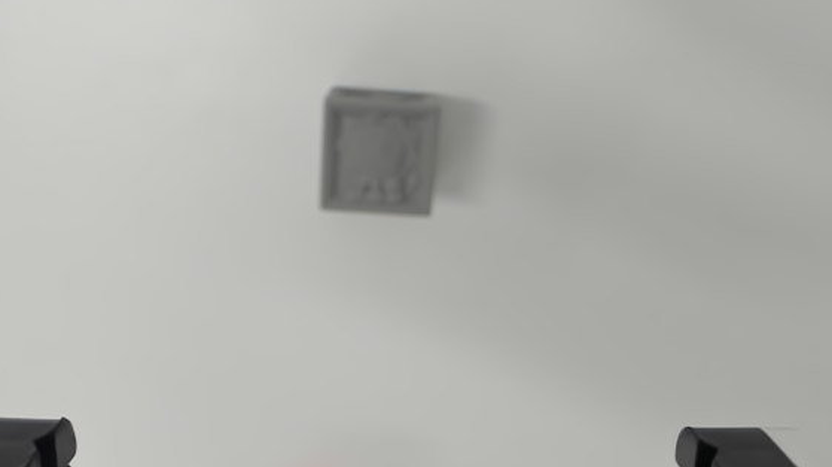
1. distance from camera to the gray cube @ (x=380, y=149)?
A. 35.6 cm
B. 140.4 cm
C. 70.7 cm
A
